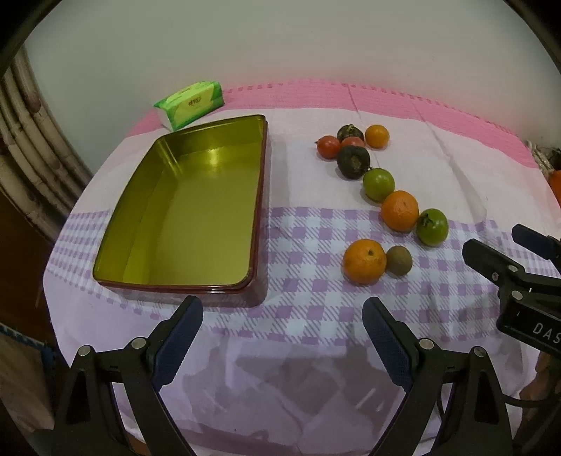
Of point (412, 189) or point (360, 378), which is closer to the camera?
point (360, 378)

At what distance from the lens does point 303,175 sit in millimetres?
249

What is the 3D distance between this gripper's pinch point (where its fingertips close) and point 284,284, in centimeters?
5.2

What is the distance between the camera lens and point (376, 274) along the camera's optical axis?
159 mm

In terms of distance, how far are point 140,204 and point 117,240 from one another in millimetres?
65

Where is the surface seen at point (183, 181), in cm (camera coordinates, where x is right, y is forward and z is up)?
(-13.5, 26.8, 7.8)

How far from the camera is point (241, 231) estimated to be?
0.214m

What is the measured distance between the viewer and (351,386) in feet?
0.422

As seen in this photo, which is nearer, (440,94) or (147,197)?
(147,197)

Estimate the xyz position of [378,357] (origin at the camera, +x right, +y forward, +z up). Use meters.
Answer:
(0.076, 0.138, -0.094)

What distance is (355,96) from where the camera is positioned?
36.7 centimetres

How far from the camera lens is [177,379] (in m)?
0.141

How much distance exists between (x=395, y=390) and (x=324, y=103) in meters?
0.447

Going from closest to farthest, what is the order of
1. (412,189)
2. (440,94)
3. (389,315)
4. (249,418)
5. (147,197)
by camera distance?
(389,315), (249,418), (412,189), (147,197), (440,94)

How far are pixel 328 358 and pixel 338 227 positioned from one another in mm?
121

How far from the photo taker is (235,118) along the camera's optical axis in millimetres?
257

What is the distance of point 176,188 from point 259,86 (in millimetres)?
362

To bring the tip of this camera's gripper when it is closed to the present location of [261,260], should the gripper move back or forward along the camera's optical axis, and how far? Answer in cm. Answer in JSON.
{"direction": "forward", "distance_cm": 3.2}

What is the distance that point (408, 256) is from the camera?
0.162 m

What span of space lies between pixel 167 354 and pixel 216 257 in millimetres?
138

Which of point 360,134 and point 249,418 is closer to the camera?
point 249,418

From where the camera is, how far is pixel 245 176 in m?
0.257

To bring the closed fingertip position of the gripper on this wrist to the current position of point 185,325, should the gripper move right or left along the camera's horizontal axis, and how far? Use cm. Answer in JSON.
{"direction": "left", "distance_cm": 4.4}

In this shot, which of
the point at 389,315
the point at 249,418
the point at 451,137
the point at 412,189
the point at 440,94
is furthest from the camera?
the point at 440,94

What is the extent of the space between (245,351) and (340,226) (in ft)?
0.471

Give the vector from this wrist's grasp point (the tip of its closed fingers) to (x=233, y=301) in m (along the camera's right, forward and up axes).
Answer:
(-0.037, 0.030, -0.015)

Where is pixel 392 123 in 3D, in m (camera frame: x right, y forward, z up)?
(0.194, 0.304, 0.199)
